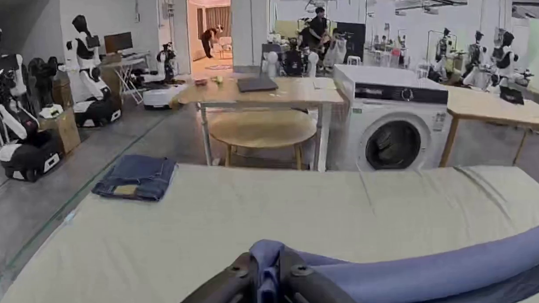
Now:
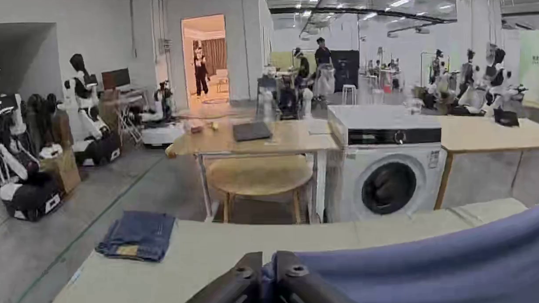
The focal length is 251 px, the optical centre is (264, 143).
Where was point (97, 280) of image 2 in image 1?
[92, 222]
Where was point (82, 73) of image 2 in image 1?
[84, 34]
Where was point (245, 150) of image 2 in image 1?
[250, 100]
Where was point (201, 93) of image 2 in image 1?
[203, 59]
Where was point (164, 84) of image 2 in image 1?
[167, 45]
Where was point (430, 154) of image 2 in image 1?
[436, 116]
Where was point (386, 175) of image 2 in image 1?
[390, 138]
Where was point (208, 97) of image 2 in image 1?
[211, 63]
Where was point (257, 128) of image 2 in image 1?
[262, 82]
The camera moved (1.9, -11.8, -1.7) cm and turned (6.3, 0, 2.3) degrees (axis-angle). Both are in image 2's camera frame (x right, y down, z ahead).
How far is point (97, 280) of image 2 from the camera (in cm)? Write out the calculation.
In image 1: (92, 222)
Lens distortion: too large to triangulate
Depth ≈ 62.1 cm
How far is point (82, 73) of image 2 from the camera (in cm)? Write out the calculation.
In image 1: (84, 34)
Lens distortion: too large to triangulate
Depth ≈ 269.2 cm
